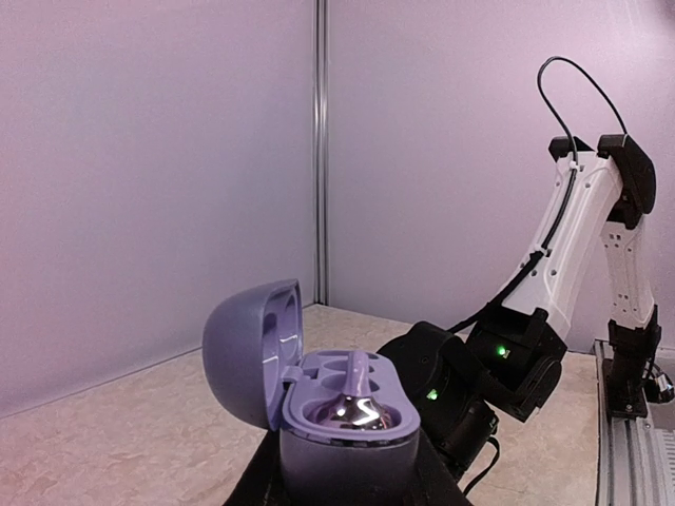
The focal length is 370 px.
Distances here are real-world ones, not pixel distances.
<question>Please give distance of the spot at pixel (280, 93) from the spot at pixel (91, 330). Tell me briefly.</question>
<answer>They're about 68 cm apart.</answer>
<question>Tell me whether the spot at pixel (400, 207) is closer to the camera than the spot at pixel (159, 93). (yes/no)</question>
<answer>No</answer>
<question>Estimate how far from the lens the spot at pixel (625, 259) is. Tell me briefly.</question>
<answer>36 cm or so.</answer>
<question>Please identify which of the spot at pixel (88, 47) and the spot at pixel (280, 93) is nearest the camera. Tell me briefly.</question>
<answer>It looks like the spot at pixel (88, 47) is nearer.</answer>
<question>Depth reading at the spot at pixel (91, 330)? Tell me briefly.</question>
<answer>54 cm from the camera.</answer>
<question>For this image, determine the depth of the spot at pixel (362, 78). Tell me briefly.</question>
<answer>Depth: 90 cm.</answer>
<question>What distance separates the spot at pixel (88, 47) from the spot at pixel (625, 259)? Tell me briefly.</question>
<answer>Roughly 86 cm.</answer>
